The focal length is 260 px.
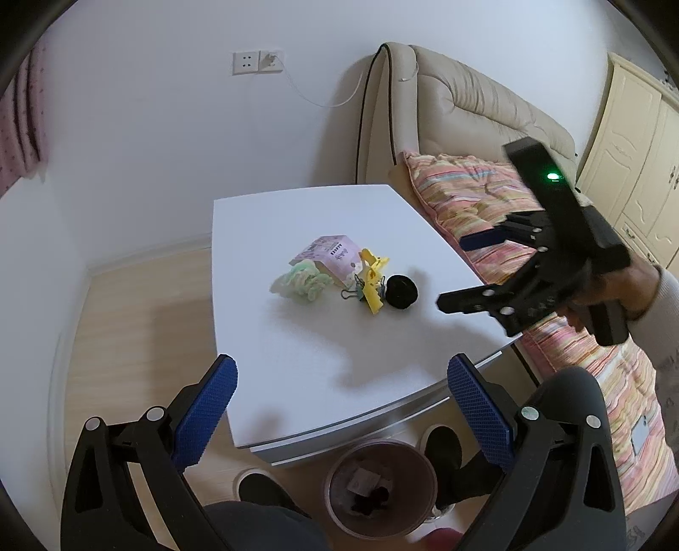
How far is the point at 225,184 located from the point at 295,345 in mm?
869

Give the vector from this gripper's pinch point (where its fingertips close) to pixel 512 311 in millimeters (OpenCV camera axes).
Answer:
(108, -19, 9)

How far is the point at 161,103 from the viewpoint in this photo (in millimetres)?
538

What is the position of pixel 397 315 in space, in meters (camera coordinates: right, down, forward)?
(0.059, 0.031, 0.279)

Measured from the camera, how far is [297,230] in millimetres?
361

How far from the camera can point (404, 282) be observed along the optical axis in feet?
0.949

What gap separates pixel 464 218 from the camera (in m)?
0.602

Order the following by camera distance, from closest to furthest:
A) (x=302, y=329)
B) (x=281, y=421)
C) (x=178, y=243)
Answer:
(x=281, y=421) → (x=302, y=329) → (x=178, y=243)

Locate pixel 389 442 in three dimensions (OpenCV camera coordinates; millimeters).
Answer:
(87, 291, 422)

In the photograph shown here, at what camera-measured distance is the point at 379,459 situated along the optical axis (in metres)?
0.504

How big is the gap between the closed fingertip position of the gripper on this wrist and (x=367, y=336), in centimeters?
12.8

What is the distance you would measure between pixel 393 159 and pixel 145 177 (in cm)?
88.3

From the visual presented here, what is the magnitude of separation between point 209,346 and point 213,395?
0.740 meters

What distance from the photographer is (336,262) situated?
0.984 ft

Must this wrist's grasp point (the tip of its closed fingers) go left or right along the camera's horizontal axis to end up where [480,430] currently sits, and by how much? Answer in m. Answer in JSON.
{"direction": "right", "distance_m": 0.050}

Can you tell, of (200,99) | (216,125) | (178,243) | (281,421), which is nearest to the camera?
(281,421)

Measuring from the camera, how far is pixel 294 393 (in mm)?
206

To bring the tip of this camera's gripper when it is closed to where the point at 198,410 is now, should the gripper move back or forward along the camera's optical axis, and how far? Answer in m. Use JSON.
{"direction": "back", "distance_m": 0.055}

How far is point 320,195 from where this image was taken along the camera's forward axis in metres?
0.441

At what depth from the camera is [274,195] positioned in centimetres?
42.5

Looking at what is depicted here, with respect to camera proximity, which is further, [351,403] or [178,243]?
[178,243]

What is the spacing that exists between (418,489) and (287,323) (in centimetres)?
45.8

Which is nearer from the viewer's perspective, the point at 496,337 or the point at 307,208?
the point at 496,337

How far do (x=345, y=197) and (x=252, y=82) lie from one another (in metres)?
0.631

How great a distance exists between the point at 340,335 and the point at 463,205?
563 millimetres

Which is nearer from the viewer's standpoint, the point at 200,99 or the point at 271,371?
the point at 271,371

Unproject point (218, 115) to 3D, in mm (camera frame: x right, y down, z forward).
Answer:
(-419, -579, 669)
